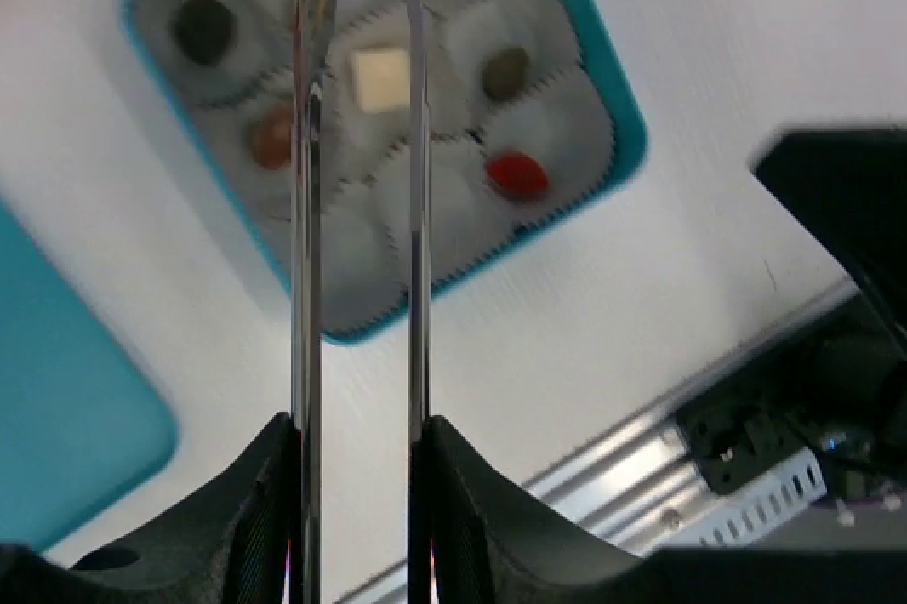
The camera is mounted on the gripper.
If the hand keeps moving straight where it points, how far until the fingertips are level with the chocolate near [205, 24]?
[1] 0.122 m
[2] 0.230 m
2
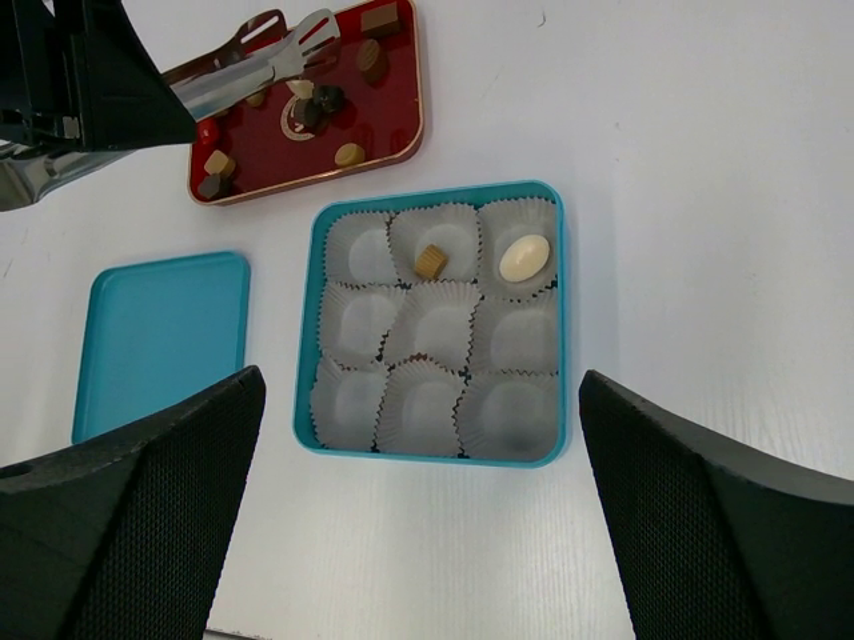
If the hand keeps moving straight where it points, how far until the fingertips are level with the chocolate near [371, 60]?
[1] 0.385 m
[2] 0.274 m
1
